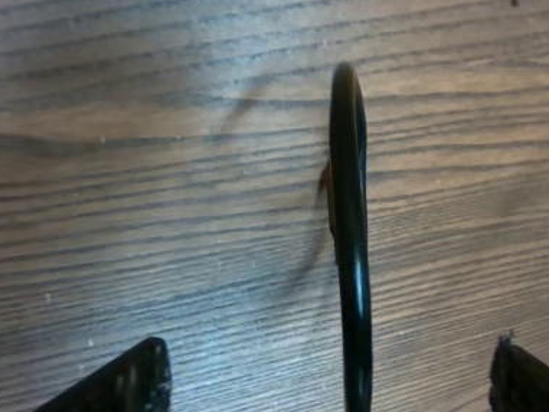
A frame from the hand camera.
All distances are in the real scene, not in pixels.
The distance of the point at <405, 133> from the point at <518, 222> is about 76mm.
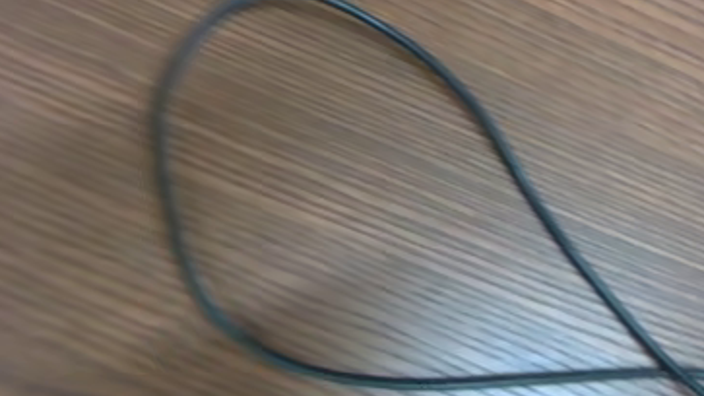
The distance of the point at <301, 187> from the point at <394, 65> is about 66mm.
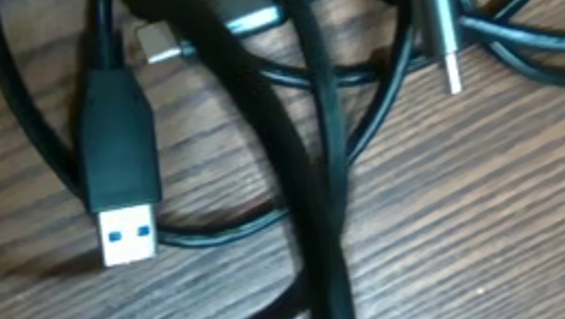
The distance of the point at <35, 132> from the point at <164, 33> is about 33mm.
